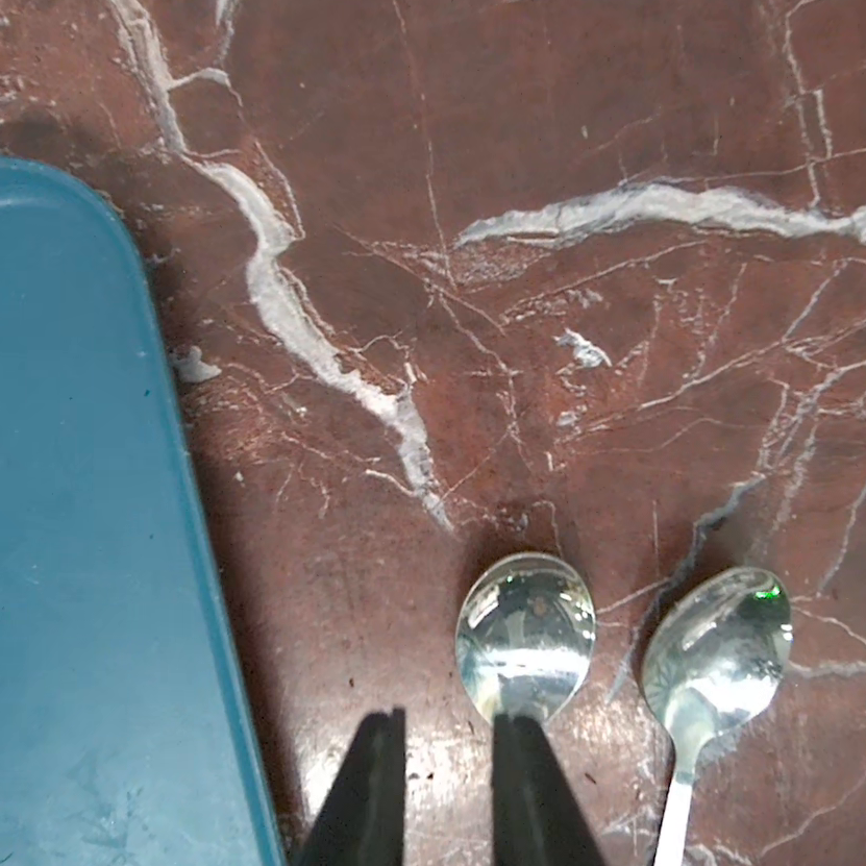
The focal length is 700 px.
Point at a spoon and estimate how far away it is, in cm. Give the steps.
Location: (526, 628)
Opposite edges: (456, 636), (595, 639)
Size in the image = √((595 - 456)² + (639 - 636)²) = 139 px
Actual size ≈ 3.5 cm
Depth = focal length · actual size / size in the image = 700 · 3.5 / 139 = 17.6 cm
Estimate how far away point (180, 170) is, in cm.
19.0
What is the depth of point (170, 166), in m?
0.19
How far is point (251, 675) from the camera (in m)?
0.19
